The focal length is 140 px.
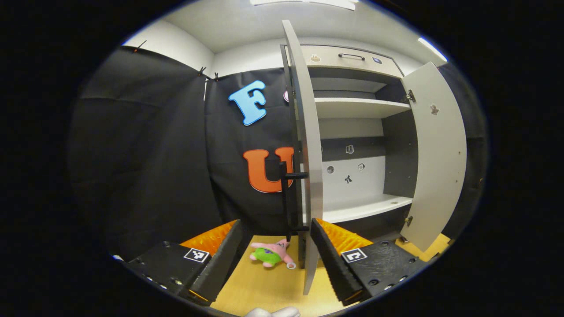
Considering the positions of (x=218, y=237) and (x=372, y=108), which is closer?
(x=218, y=237)

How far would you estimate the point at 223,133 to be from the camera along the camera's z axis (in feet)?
2.52

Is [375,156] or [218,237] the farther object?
[375,156]

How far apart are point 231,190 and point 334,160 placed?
605mm

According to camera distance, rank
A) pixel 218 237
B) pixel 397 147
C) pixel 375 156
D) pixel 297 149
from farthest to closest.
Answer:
pixel 375 156
pixel 397 147
pixel 297 149
pixel 218 237

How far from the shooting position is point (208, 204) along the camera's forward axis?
666mm

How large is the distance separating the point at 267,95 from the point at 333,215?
779 millimetres

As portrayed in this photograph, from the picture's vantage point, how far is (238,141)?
79.1 cm

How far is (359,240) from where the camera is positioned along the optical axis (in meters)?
0.08

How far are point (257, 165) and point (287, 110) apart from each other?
15.63 inches

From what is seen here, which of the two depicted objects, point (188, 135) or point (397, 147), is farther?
point (188, 135)

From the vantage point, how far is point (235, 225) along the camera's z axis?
0.12 metres

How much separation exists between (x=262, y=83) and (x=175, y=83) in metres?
0.52

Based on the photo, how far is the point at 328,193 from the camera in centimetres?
62.3

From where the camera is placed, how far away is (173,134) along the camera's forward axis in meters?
0.49

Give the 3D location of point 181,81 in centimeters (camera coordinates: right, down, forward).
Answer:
(-52.4, -47.5, 48.4)

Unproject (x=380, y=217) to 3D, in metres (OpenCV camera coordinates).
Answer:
(0.486, 0.314, 0.509)

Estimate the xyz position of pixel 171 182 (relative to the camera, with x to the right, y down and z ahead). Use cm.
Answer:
(-46.8, 10.6, 46.1)

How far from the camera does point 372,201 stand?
49.7cm

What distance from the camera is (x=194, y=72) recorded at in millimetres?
563

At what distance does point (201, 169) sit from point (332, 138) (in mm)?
676

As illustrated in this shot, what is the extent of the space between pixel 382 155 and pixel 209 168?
37.26 inches

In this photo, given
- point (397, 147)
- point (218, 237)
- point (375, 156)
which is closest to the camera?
point (218, 237)
